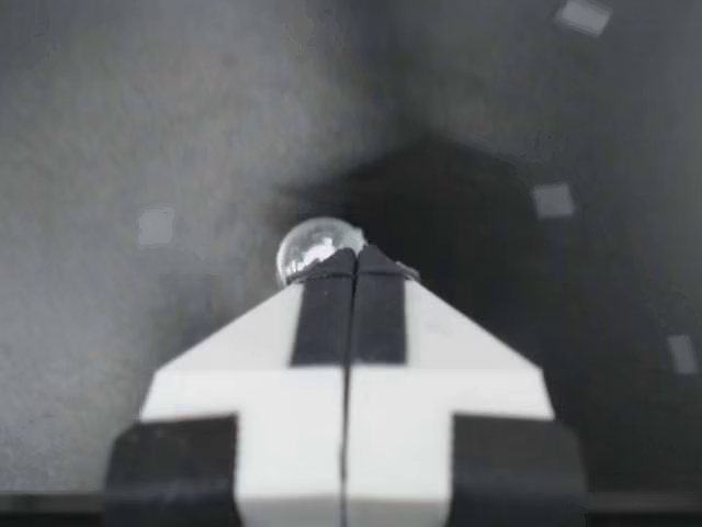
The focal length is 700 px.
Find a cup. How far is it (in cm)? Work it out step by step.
Pixel: (313, 243)
Edges: (275, 261), (355, 227)
Span in the image = √((355 − 275)² + (261 − 227)²) = 87 px
Real span ≈ 4.7 cm
Depth = focal length × real span ÷ span in the image = 700 × 4.7 ÷ 87 = 37.8 cm
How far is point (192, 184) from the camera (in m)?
0.41
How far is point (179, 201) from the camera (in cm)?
40.0
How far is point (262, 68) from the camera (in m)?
0.44
